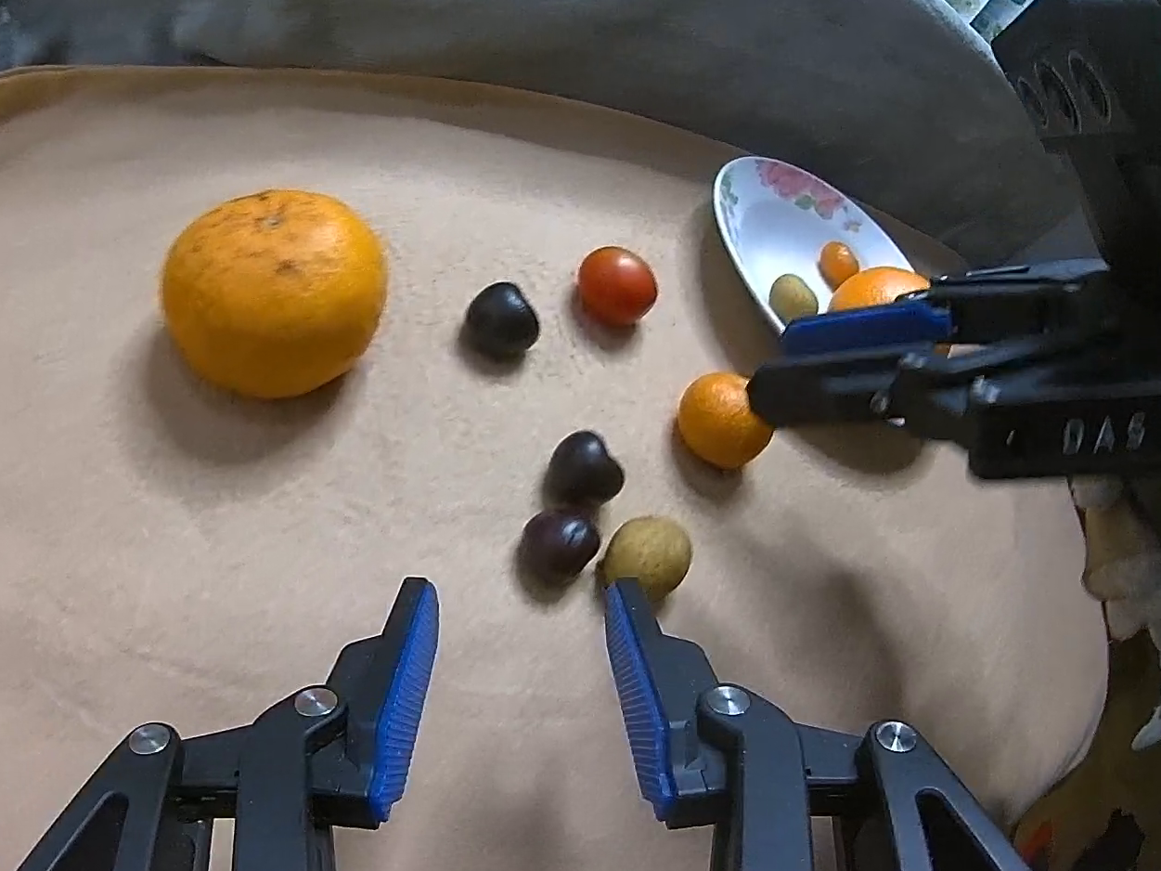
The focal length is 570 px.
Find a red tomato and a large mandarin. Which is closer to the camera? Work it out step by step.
Red tomato: pixel (616, 285), depth ≈ 18.2 cm
Large mandarin: pixel (275, 292), depth ≈ 12.5 cm
Compare the depths: 12.5 < 18.2
Closer to the camera: large mandarin
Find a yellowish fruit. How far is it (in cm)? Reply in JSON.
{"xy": [649, 554], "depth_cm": 14.3}
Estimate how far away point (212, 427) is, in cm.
14.5
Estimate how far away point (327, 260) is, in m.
0.133
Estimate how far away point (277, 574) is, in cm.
13.4
